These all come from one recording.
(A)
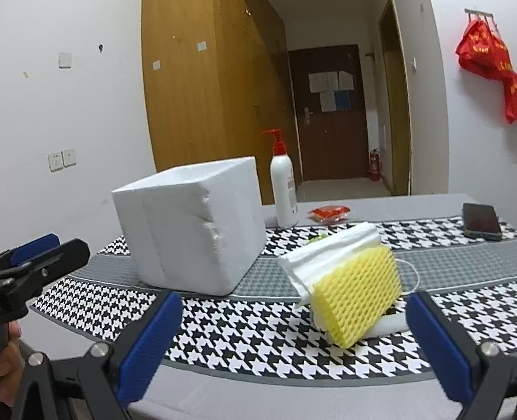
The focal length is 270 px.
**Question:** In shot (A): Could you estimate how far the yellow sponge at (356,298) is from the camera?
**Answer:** approx. 0.23 m

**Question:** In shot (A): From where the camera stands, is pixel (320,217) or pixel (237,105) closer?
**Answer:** pixel (320,217)

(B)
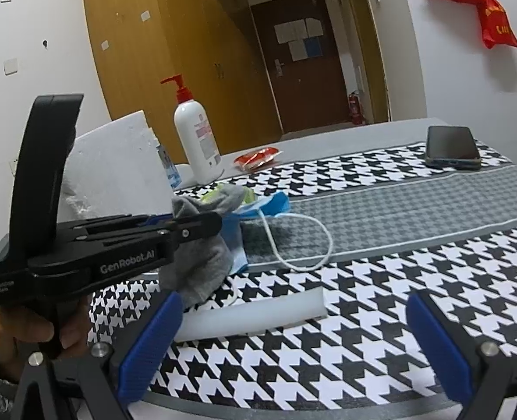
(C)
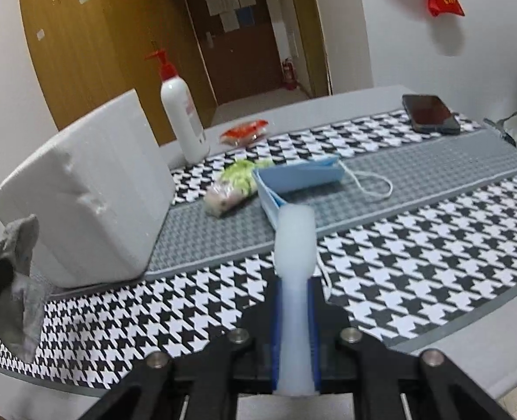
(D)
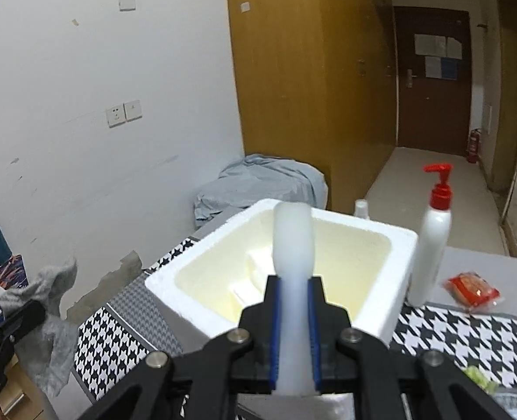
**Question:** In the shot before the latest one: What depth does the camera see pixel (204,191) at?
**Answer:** approx. 0.36 m

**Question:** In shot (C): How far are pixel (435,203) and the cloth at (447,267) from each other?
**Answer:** approx. 0.08 m

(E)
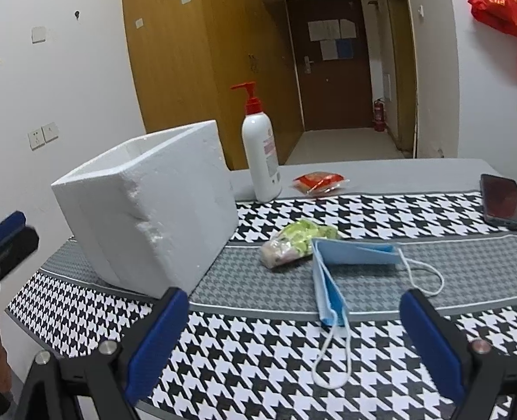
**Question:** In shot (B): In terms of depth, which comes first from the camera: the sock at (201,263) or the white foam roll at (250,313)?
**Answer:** the white foam roll

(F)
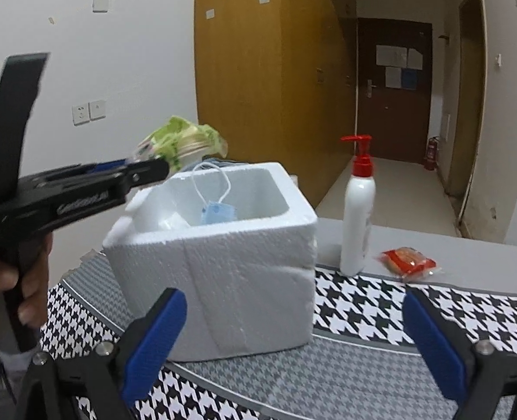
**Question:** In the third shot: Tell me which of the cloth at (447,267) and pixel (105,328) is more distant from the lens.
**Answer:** pixel (105,328)

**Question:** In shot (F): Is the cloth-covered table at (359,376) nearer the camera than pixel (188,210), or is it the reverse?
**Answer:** the cloth-covered table at (359,376)

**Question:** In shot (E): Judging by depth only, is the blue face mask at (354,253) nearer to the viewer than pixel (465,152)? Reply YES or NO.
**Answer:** YES

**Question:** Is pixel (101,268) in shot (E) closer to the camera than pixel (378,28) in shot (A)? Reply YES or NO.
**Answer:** YES

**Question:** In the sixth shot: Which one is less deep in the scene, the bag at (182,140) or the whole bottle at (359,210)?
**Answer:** the bag

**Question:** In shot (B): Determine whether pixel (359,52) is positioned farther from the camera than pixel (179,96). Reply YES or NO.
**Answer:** YES

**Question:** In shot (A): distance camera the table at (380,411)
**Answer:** approx. 0.15 m

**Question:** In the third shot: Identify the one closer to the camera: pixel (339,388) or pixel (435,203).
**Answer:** pixel (339,388)

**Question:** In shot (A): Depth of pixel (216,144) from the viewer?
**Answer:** approx. 1.63 m

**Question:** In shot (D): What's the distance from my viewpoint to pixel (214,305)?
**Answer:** approx. 0.26 m

